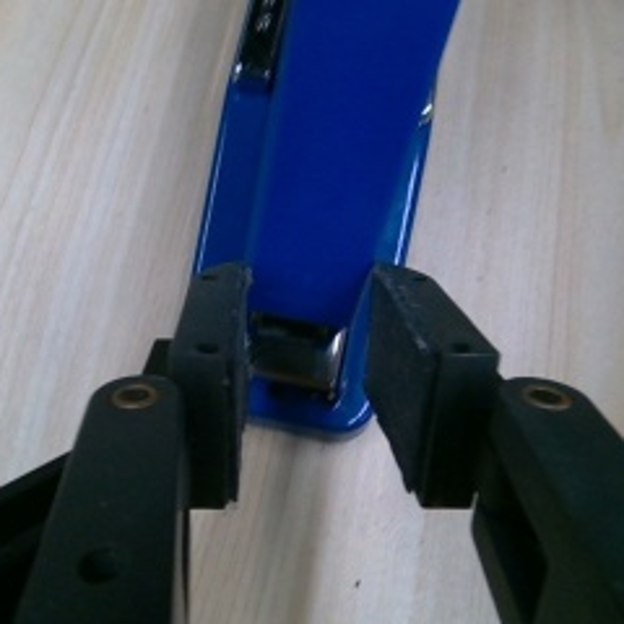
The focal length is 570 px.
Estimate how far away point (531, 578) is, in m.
0.067
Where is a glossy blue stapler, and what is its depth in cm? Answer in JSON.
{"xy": [326, 118], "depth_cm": 8.6}
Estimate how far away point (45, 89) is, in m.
0.160
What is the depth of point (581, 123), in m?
0.168
